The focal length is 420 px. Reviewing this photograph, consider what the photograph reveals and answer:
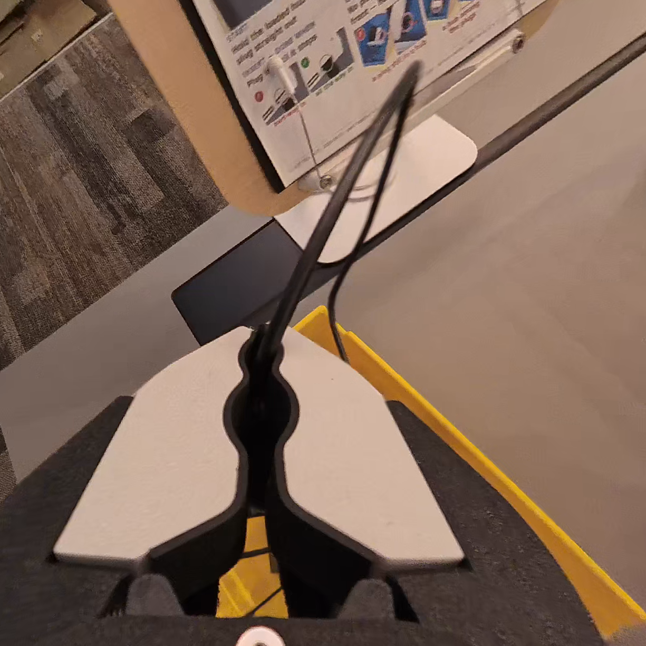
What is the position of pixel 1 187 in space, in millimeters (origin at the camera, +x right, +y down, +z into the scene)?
(-1477, -615, 1812)

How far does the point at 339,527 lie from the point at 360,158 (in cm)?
10.5

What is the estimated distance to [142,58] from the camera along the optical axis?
0.276m

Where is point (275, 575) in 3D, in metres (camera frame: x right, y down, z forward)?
(-0.044, 0.229, 0.361)

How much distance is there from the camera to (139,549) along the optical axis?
0.190 feet

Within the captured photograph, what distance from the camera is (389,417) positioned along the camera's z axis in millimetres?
92

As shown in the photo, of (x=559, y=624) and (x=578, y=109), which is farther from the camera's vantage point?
(x=578, y=109)

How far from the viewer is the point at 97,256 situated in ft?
5.030

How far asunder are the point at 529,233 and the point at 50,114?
230.0 cm

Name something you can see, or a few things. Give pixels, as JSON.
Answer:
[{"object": "black cable", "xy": [336, 208]}, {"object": "black hub", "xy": [260, 410]}, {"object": "yellow bin", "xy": [471, 454]}]

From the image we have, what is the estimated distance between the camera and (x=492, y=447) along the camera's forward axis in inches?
15.47

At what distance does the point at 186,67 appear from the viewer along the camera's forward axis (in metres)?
0.292

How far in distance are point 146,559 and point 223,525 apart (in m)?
0.012

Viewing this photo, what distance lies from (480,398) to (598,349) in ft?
0.360

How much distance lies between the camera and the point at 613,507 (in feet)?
1.191

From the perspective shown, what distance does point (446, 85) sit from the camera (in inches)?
15.20
